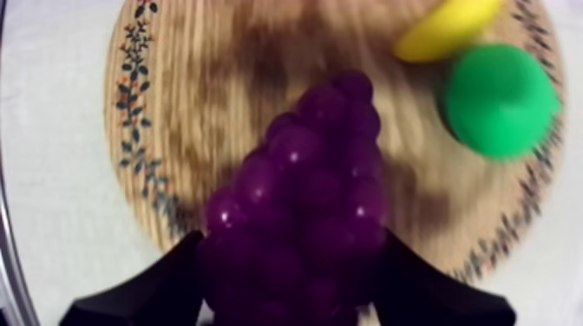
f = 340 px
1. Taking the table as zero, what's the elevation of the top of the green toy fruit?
around 5.7 centimetres
